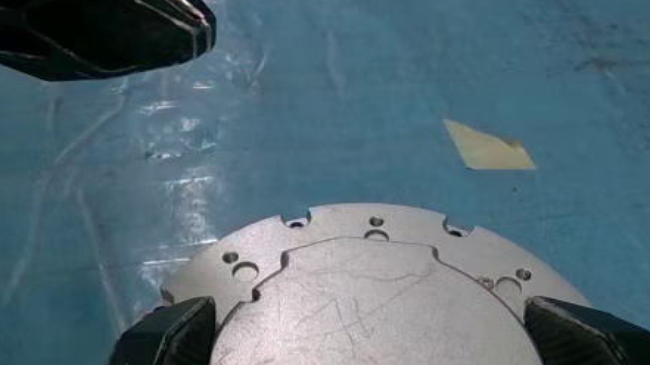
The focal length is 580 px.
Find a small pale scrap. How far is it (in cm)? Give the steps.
Position in the image: (482, 150)
Opposite edges: (454, 142), (534, 167)
Apparent size = √((534 - 454)² + (167 - 142)²) = 84 px
Physical size ≈ 2.9 cm
Distance from the camera = focal length · physical size / apparent size = 580 · 2.9 / 84 = 20.0 cm
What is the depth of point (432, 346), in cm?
9.1
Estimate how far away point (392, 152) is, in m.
0.199
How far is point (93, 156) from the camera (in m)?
0.190
